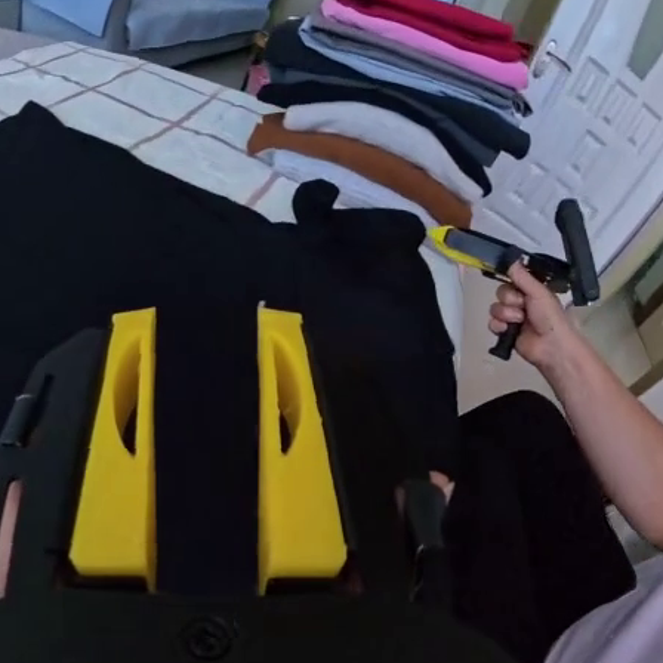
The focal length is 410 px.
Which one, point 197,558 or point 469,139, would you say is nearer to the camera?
point 197,558

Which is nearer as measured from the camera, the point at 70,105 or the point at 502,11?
the point at 70,105

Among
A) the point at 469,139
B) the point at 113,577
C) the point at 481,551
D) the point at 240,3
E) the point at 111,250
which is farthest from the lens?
the point at 240,3

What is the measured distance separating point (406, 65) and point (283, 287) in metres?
0.348

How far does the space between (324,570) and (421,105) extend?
1.950 ft

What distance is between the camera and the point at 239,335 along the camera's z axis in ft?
1.217

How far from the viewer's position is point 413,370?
1.448ft

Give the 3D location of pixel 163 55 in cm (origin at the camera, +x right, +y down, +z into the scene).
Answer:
(-81.1, -152.8, 182.7)

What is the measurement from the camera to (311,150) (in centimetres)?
60.2

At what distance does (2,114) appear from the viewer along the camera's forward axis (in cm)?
45.4

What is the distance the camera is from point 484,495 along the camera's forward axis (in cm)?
50.8

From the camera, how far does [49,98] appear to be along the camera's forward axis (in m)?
0.531

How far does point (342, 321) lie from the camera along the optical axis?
43.7 centimetres

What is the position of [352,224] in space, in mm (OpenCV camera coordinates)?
(31, -133, 519)

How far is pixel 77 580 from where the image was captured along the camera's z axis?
5.2 centimetres

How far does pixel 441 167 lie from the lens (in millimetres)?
589

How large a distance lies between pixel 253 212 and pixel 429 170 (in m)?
0.279

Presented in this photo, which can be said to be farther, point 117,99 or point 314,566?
point 117,99

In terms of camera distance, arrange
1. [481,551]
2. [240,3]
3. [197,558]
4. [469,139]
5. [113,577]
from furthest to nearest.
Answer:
1. [240,3]
2. [469,139]
3. [481,551]
4. [197,558]
5. [113,577]

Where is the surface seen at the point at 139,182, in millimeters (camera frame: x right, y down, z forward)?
(-231, -190, 456)

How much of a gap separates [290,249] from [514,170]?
207.6cm

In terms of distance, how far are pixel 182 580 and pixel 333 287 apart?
0.328 meters

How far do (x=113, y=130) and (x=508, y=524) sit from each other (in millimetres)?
786
